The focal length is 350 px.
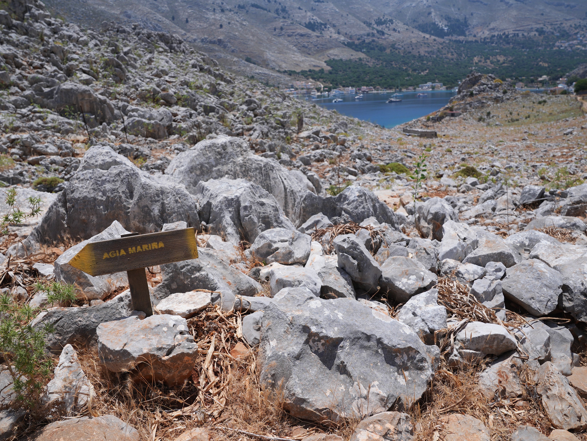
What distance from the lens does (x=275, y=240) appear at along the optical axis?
451 centimetres

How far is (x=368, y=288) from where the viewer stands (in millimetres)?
3855

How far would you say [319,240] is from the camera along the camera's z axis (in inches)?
201

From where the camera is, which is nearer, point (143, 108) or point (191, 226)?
point (191, 226)

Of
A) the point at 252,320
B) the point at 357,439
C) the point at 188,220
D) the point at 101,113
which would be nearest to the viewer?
the point at 357,439

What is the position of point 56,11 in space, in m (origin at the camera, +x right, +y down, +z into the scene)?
(-21.31, -18.79, 30.75)

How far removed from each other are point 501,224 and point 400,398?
5.93 meters

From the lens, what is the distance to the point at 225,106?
18564 millimetres

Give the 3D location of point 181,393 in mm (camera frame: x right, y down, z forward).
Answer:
(-858, 1318, 2634)

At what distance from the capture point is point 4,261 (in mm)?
4074

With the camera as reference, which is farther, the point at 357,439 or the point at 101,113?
the point at 101,113

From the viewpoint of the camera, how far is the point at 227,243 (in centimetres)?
479

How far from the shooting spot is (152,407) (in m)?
2.48

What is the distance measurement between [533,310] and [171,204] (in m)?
4.59

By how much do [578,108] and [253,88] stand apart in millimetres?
36931

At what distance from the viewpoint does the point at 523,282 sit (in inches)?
148

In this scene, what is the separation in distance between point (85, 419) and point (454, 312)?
3.22 metres

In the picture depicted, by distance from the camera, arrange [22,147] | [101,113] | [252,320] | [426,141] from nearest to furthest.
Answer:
[252,320] → [22,147] → [101,113] → [426,141]

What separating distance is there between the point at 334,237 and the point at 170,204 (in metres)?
2.42

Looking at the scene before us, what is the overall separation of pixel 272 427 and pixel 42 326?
6.33 ft

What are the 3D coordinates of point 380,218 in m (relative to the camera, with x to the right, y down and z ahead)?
(1.48, -0.04, 6.05)

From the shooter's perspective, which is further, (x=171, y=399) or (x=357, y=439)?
(x=171, y=399)

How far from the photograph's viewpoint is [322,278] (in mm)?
3678
